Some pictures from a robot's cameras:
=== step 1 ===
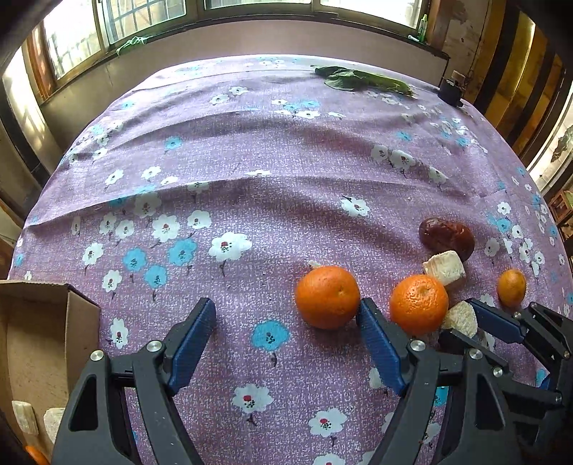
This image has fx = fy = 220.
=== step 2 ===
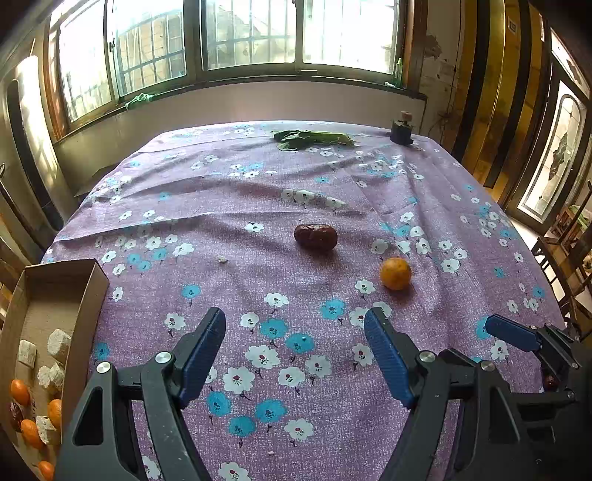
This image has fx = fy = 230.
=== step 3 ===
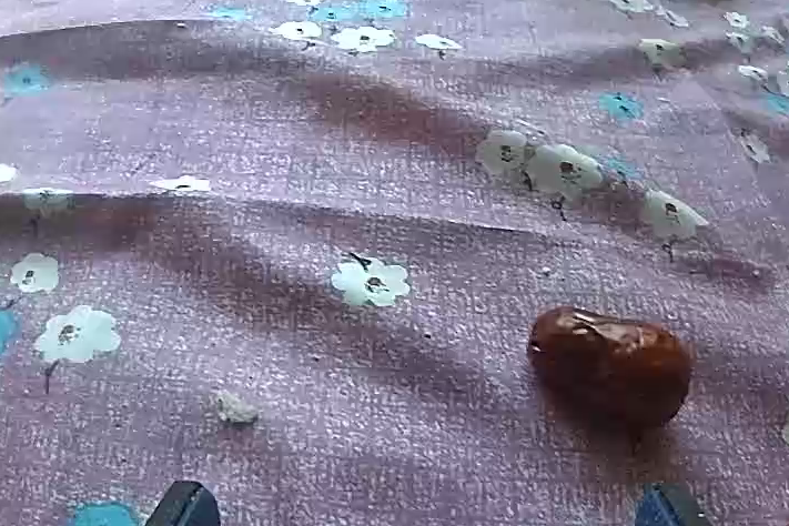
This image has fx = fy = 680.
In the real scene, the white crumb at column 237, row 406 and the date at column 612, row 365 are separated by 4.0 inches, point to point.
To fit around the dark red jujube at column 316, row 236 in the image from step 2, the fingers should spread 1.2 inches.
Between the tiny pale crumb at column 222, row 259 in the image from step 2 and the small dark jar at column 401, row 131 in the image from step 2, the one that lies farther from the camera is the small dark jar.
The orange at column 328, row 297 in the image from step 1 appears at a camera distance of 4.1 inches.
